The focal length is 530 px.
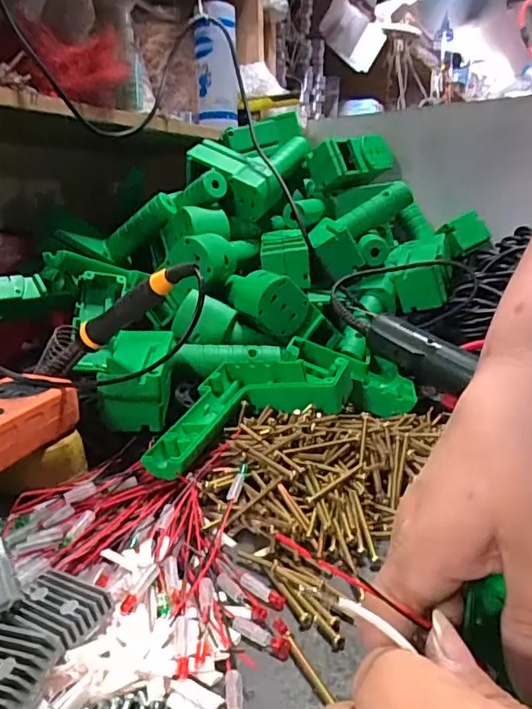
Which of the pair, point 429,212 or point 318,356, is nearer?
point 318,356

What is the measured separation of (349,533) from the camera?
296 millimetres

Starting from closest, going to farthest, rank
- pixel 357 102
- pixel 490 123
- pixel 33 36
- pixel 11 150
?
pixel 33 36 < pixel 490 123 < pixel 11 150 < pixel 357 102

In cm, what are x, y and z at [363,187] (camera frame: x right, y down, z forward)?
(13.6, -23.2, 74.0)

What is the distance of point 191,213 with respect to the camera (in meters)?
0.605

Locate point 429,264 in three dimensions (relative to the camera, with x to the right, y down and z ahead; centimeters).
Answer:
(17.8, -9.8, 58.0)

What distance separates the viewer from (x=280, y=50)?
1.001 metres

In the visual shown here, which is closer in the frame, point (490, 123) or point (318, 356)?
point (318, 356)

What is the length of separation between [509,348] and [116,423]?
29.8cm

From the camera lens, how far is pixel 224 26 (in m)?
0.810

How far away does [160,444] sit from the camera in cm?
35.4

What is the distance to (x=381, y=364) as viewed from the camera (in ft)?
1.752

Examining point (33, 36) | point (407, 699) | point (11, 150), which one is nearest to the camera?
point (407, 699)

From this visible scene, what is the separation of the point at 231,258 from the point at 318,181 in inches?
9.27

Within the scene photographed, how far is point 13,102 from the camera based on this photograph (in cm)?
50.0

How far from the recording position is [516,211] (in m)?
0.846

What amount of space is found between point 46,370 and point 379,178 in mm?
531

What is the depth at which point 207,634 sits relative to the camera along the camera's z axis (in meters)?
0.237

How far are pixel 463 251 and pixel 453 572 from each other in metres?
0.579

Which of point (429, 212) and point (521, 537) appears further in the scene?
point (429, 212)

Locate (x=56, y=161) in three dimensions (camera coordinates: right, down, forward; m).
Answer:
(-0.344, -0.317, 0.875)

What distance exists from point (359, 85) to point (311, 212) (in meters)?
0.896

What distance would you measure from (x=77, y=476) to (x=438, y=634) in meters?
0.288
